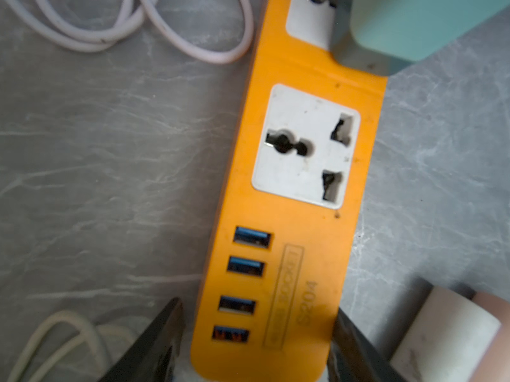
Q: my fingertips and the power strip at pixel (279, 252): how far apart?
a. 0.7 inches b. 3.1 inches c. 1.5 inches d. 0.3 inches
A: c.
